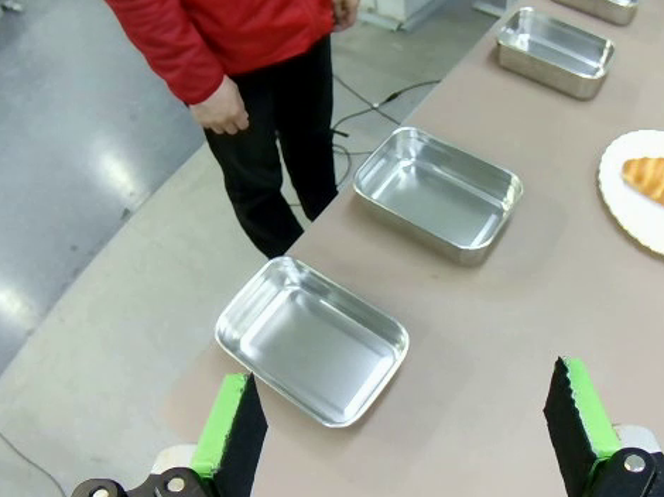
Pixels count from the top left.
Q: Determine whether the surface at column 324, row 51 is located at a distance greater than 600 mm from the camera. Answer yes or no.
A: yes
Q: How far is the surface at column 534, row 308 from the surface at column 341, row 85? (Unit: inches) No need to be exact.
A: 69 in
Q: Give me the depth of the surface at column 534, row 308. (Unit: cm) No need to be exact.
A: 55 cm
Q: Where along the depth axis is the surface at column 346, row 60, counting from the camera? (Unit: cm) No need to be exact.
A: 221 cm
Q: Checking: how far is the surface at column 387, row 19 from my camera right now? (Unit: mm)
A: 2308 mm
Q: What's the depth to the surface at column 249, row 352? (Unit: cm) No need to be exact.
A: 56 cm
